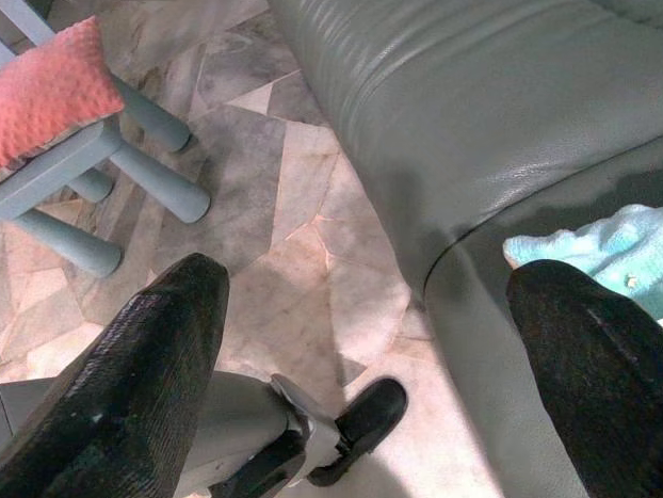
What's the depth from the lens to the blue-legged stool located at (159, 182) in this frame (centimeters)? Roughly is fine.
88 cm.
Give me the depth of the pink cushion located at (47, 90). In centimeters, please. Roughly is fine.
75 cm.
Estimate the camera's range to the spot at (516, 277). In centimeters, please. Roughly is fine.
10 cm.
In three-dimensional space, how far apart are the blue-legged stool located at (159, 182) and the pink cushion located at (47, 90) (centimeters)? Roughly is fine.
24 cm.
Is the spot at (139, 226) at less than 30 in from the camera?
Nope.
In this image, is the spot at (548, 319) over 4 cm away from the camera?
Yep.
